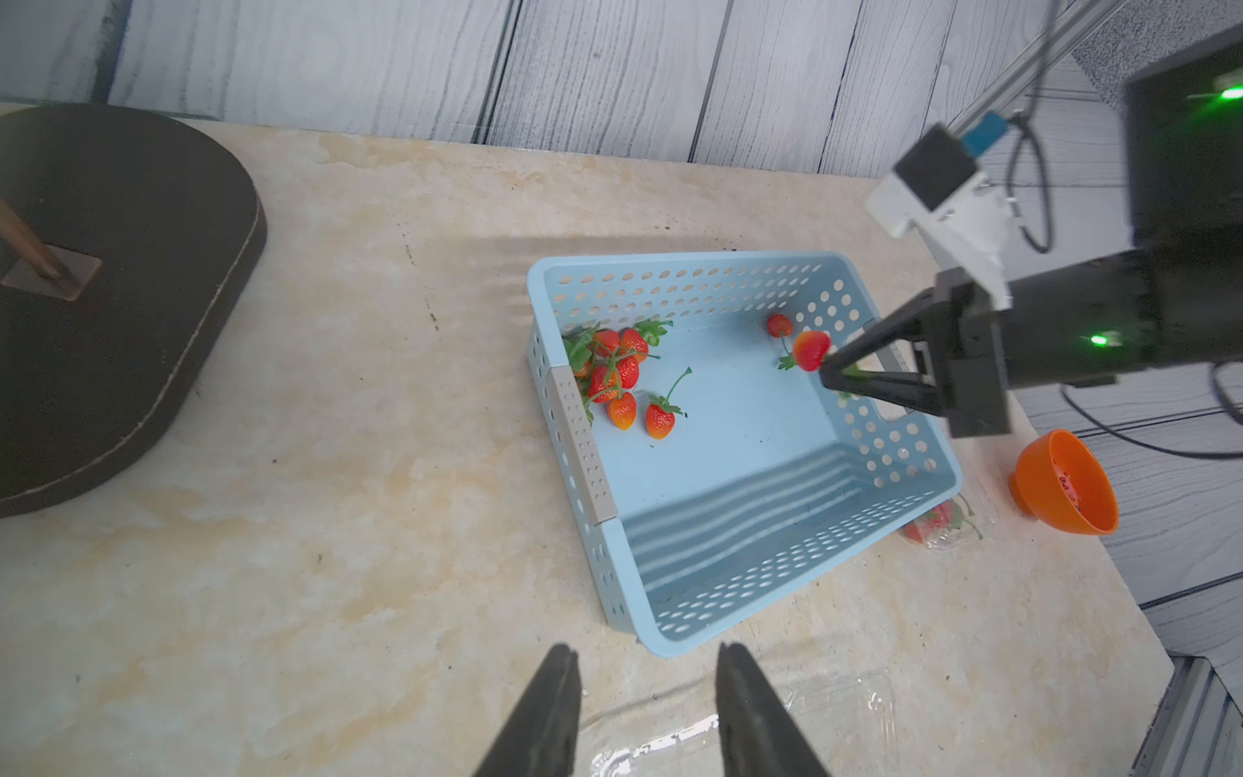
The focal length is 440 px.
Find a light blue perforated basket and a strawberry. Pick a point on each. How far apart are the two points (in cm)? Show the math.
Light blue perforated basket: at (718, 513), depth ≈ 32.5 cm
Strawberry: at (662, 411), depth ≈ 31.6 cm
Gap in the image plane ≈ 8.3 cm
Depth gap = 32.5 - 31.6 = 0.9 cm
Distance = √(gap in the image plane² + depth gap²) = √(8.3² + 0.9²) = 8.3 cm
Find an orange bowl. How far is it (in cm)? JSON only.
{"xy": [1059, 451], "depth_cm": 49.3}
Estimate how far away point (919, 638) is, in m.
0.367
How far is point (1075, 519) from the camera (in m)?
0.438
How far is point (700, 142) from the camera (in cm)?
47.5
